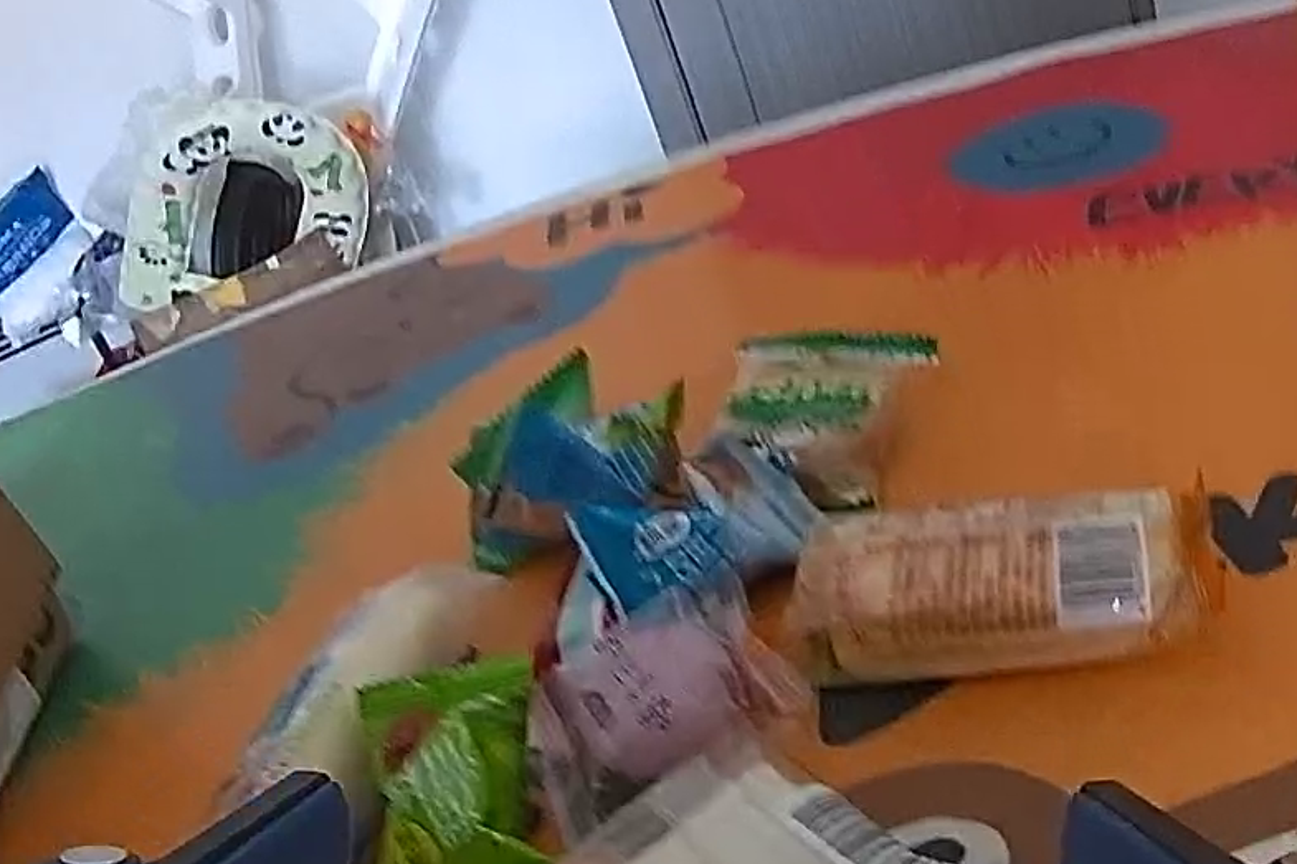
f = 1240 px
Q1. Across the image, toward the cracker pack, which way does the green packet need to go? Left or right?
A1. right

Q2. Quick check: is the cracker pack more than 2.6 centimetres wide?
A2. Yes

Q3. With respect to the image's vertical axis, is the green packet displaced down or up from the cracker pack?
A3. down

